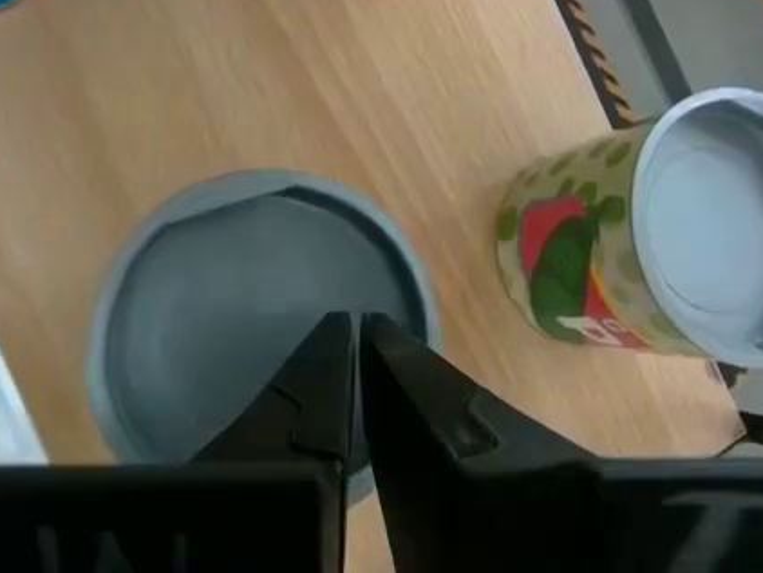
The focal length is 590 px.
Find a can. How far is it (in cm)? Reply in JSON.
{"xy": [678, 244], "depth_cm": 13.7}
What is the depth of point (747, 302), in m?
0.139
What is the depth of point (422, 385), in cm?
7.6
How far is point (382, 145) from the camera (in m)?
0.178
